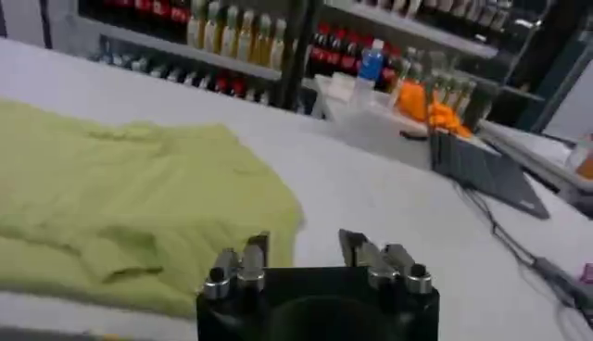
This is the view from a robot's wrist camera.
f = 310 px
How far is pixel column 176, row 161 from the shirt at column 112, row 205? Use a full sentence.
Answer:
Measured point to point, pixel column 176, row 161 and the shirt at column 112, row 205 are 11.5 cm apart.
what's the real distance pixel column 227, row 210 to pixel column 458, row 81
Use a full sentence.
Answer:
A straight line from pixel column 227, row 210 to pixel column 458, row 81 would be 153.8 cm long.
Tell me how far into the scene the shirt at column 112, row 205 sits, measured from the camera. Use a full sentence.
Answer:
Judging by eye, the shirt at column 112, row 205 is 31.5 cm from the camera.
Estimate how far from the lens pixel column 575, row 268 is. Use a full sentence.
Answer:
Pixel column 575, row 268 appears at a camera distance of 48.7 cm.
How far away from the viewer does pixel column 574, row 200 sit? Use a full sentence.
Answer:
From where the picture was taken, pixel column 574, row 200 is about 100.9 cm away.
So is pixel column 225, row 182 further from the camera than 76 cm, would you say?
Answer:
No.
camera to pixel column 176, row 161 distance pls
Use a full sentence.
Answer:
From the viewpoint of this photo, pixel column 176, row 161 is 41.6 cm away.
Answer this for the image: pixel column 227, row 210 closer to the camera than pixel column 458, row 81?
Answer:
Yes.
